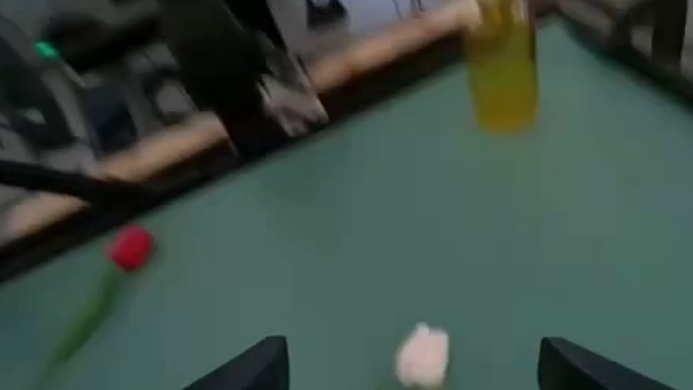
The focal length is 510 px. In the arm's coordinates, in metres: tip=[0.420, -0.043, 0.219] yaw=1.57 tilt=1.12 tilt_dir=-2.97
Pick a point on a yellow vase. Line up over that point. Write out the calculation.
Yellow vase: pixel (499, 35)
Spot straight below the gripper: below the image
Offset right in the image ≈ 0.062 m
Offset up in the image ≈ 0.374 m
Image right, in the arm's axes = (cos(yaw), sin(yaw)) = (cos(1.57), sin(1.57)) = (0.001, 1.000)
Image up, in the arm's axes = (-sin(yaw), cos(yaw)) = (-1.000, 0.001)
Move = offset right × image right + offset up × image up = 0.062 × (0.001, 1.000) + 0.374 × (-1.000, 0.001) = (-0.374, 0.062) m
New position = tip + move = (0.420, -0.043) + (-0.374, 0.062) = (0.046, 0.019) m
Distance to move = √((-0.374)² + 0.062²) = 0.379 m
Lined up to begin with (within 0.02 m)? 0.379 ≥ 0.02, so no
